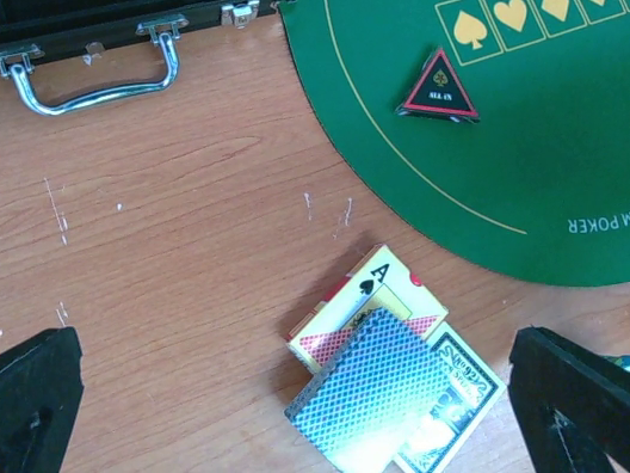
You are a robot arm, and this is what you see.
> With respect to the triangular token at pixel column 438, row 91, does a rightward slide of the gripper in the camera image move it toward it or away from it?
toward it
> In a top-to-bottom list of what's in the photo, would the playing cards at pixel column 374, row 391 be placed after the triangular token at pixel column 438, row 91?
yes
